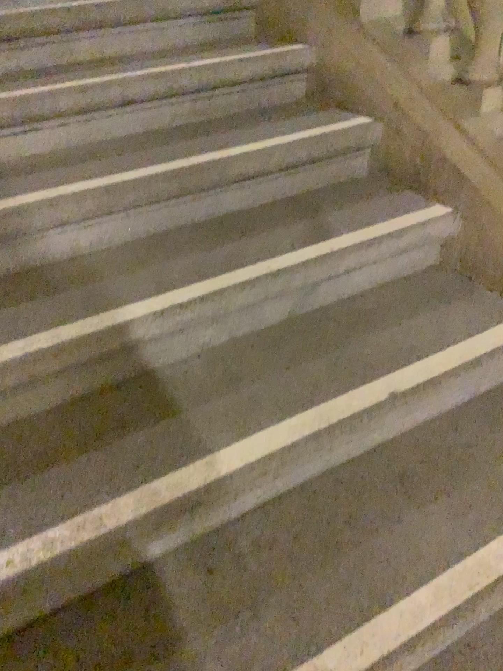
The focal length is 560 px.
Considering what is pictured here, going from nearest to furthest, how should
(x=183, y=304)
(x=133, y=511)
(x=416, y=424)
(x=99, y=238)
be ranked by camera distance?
(x=133, y=511) → (x=183, y=304) → (x=416, y=424) → (x=99, y=238)

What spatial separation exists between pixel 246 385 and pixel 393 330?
37 centimetres

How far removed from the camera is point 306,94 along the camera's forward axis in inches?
69.1

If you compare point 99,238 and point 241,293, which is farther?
point 99,238

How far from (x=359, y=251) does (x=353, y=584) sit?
699 mm

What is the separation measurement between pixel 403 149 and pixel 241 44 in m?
0.77

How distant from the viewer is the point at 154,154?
142cm

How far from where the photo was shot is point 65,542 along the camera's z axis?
85cm

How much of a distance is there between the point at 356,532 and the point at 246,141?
3.21 feet

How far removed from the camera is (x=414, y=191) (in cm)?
150

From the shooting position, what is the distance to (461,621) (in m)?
0.89

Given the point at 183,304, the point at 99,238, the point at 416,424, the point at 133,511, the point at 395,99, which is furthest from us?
the point at 395,99

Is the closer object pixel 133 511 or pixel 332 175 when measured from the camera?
pixel 133 511

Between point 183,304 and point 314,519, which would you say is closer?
point 314,519

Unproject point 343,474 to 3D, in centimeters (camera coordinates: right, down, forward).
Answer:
(19, 30, 114)

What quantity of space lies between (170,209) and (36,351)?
52 centimetres

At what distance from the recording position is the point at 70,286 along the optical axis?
121 centimetres

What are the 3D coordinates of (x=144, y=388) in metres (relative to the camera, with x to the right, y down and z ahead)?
(-0.22, 0.12, 1.15)

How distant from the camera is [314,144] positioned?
4.80 feet

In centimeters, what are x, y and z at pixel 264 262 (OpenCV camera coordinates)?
(3, -15, 123)

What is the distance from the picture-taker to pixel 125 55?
168cm

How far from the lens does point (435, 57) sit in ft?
4.80

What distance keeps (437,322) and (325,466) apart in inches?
17.7
